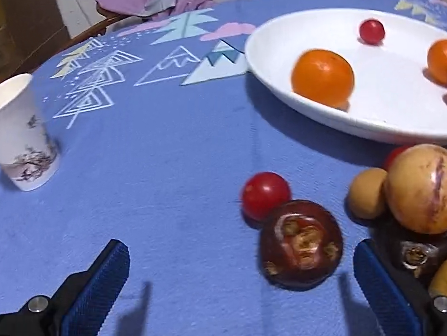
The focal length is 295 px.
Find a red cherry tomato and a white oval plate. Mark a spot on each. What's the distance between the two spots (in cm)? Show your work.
Red cherry tomato: at (266, 194), depth ≈ 15.2 cm
White oval plate: at (398, 130), depth ≈ 15.2 cm
Gap across the image ≈ 8.6 cm
Depth gap = 15.2 − 15.2 = 0.0 cm
Straight-line distance = √(gap across the image² + depth gap²) = √(8.6² + 0.0²) = 8.6 cm
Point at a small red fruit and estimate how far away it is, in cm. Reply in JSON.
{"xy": [370, 31], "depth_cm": 29.0}
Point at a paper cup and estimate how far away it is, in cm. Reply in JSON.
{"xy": [14, 130], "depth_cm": 17.4}
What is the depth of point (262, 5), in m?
0.45
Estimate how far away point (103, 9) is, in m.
0.90
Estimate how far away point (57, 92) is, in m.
0.35
